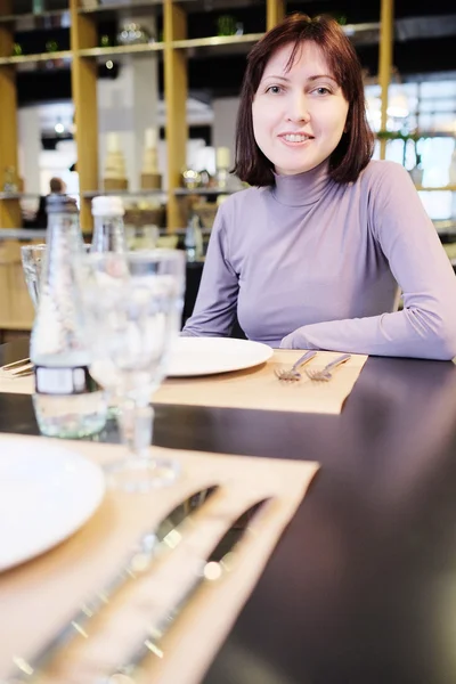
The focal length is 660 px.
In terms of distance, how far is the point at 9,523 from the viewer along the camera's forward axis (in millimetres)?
443

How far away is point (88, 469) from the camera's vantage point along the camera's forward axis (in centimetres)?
50

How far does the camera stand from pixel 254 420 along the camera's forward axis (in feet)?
2.31

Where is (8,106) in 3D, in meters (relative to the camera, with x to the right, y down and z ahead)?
(-1.60, -1.72, 4.78)

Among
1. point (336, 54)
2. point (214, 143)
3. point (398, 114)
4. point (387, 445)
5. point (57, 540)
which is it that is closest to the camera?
point (57, 540)

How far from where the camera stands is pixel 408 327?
3.53 feet

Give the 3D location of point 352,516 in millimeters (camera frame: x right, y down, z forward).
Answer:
(90, 126, 471)

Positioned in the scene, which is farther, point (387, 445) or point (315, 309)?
point (315, 309)

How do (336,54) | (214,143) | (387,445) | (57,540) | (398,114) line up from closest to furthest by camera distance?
(57,540)
(387,445)
(336,54)
(398,114)
(214,143)

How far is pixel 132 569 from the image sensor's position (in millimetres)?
387

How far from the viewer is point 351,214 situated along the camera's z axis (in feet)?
4.64

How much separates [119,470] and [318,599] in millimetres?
238

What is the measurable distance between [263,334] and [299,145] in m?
0.42

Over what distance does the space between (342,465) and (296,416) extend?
148 mm

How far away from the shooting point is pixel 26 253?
0.87 meters

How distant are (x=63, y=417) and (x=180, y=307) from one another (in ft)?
0.70

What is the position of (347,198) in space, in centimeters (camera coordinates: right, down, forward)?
(26, -31, 143)

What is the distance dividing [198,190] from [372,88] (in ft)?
4.00

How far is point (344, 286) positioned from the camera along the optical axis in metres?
1.41

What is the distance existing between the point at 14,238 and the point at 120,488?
4.41 metres

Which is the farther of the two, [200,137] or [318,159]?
[200,137]

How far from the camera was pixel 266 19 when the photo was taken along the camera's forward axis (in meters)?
4.15

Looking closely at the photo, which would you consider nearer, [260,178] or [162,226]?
[260,178]
